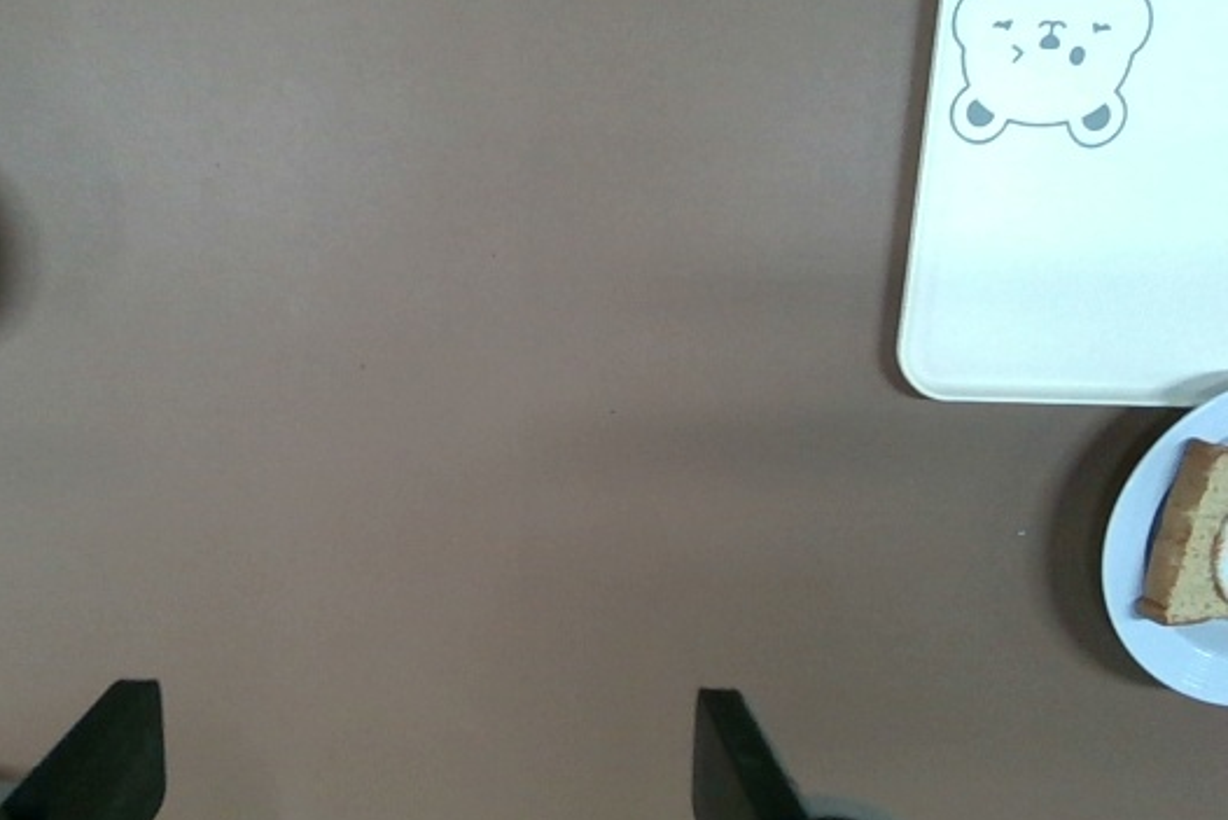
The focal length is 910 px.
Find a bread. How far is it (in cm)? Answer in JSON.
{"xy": [1184, 573], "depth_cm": 53.6}
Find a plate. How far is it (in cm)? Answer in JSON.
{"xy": [1184, 659], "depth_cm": 56.7}
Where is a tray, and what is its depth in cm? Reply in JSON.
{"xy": [1070, 220], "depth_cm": 53.9}
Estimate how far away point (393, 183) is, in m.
0.531
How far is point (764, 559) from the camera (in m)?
0.580
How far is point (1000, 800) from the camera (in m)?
0.616
